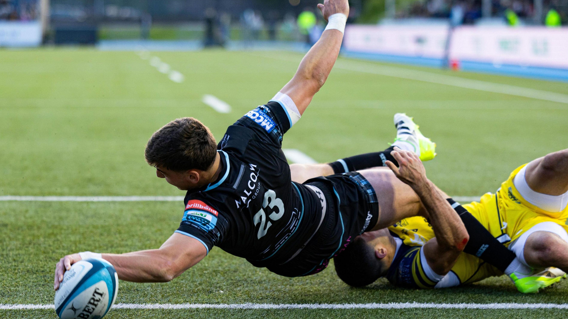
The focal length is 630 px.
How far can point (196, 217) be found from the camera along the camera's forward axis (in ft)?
8.97

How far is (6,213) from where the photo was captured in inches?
200

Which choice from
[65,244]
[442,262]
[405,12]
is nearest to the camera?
[442,262]

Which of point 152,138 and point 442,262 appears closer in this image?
point 152,138

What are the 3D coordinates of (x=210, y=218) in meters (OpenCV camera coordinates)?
(-0.32, 0.26, 2.73)

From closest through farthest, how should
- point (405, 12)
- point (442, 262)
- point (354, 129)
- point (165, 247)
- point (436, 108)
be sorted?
point (165, 247), point (442, 262), point (354, 129), point (436, 108), point (405, 12)

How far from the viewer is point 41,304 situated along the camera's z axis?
3.25 meters

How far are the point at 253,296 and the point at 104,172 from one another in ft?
12.2

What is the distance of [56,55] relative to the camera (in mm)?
29356

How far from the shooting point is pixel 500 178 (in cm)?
645

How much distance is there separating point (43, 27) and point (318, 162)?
3839 centimetres

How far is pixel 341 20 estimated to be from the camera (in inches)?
150

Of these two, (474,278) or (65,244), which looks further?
(65,244)

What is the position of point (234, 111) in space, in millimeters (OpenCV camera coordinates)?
(-907, -896, 11612)

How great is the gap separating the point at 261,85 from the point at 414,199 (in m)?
13.2

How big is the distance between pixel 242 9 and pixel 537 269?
191ft

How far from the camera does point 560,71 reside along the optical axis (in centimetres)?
1733

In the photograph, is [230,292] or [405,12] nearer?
[230,292]

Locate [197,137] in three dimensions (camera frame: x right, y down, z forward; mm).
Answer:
(-384, -97, 2806)

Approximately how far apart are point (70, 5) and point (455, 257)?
2176 inches

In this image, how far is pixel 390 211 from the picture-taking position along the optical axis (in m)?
3.53

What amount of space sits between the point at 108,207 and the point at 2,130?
15.3ft

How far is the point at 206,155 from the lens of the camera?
2.78 meters
